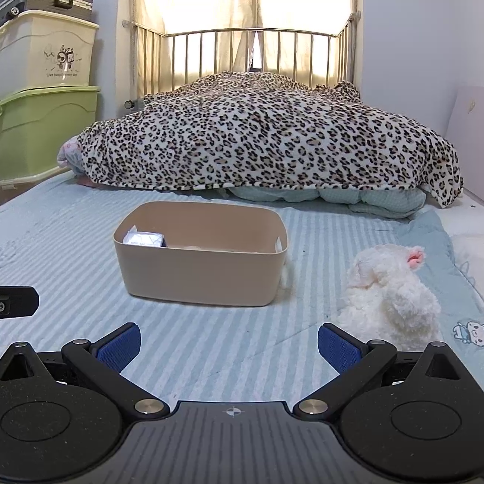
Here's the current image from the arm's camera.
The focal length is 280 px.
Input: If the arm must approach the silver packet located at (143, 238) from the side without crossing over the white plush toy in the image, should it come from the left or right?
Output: left
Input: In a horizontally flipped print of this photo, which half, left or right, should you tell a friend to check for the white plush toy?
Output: left
